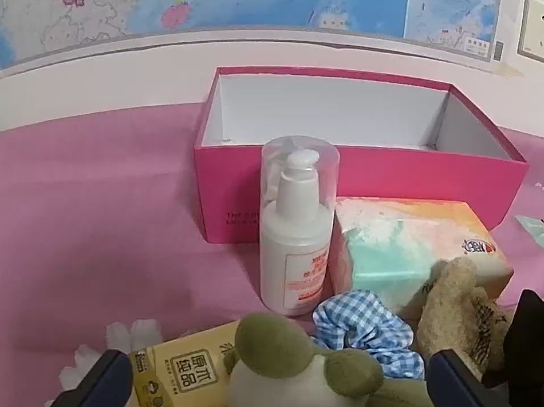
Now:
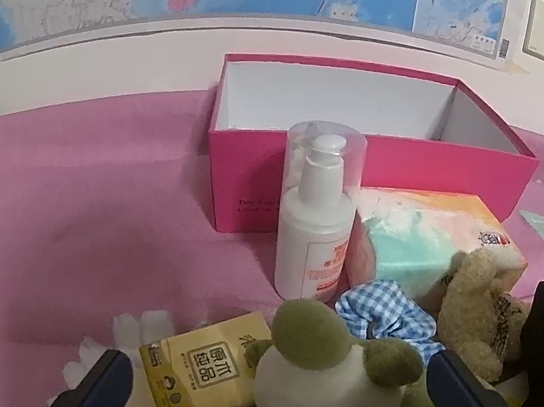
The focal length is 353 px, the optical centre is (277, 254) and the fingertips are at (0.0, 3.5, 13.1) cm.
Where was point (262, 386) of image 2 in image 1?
[233, 393]
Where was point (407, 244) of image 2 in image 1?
[385, 255]
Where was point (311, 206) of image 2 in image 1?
[288, 219]
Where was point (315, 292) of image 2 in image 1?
[297, 302]
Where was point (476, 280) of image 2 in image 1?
[454, 290]
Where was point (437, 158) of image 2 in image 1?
[422, 166]
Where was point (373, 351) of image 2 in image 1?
[332, 362]
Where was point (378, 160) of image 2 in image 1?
[362, 171]
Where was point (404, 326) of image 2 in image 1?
[379, 335]
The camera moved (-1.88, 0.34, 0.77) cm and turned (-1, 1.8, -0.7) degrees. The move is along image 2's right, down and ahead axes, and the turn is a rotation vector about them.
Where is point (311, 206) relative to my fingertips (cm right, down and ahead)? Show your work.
In image 1: (288, 219)
Lens distortion: small
Without the rotation = (288, 219) rotated by (1, -1.8, 0.7) degrees = (277, 213)
Shift in x = 277 - 311 = -34 px
Pixels from centre = 277 - 277 = 0 px
Depth = (focal length * move right - pixels from centre * move ahead) / shift = (353 * (-1.88) - 0 * 0.77) / (-34) = (-663.64 - 0) / (-34) = -663.64 / (-34) = 19.5 cm
Right of the camera = (x - centre x) * depth / focal length = (311 - 277) * 19.5 / 353 = 1.9 cm
Down from the camera = (y - centre y) * depth / focal length = (206 - 254) * 19.5 / 353 = -2.7 cm
From the fingertips = (right, down, depth) - fingertips = (1.9, -2.7, 19.5) - (0.0, 3.5, 13.1) = (1.9, -6.2, 6.4) cm
Between the fingers? no
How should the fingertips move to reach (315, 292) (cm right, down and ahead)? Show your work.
In image 1: (297, 302)
Lens distortion: small
Without the rotation = (297, 302) rotated by (1, -1.8, 0.7) degrees = (285, 296)
Shift in x = 285 - 315 = -30 px
Pixels from centre = 285 - 277 = 8 px
Depth = (focal length * move right - pixels from centre * move ahead) / shift = (353 * (-1.88) - 8 * 0.77) / (-30) = (-663.64 - 6.16) / (-30) = -669.8 / (-30) = 22.3 cm
Right of the camera = (x - centre x) * depth / focal length = (315 - 277) * 22.3 / 353 = 2.4 cm
Down from the camera = (y - centre y) * depth / focal length = (292 - 254) * 22.3 / 353 = 2.4 cm
From the fingertips = (right, down, depth) - fingertips = (2.4, 2.4, 22.3) - (0.0, 3.5, 13.1) = (2.4, -1.1, 9.2) cm
Between the fingers? no
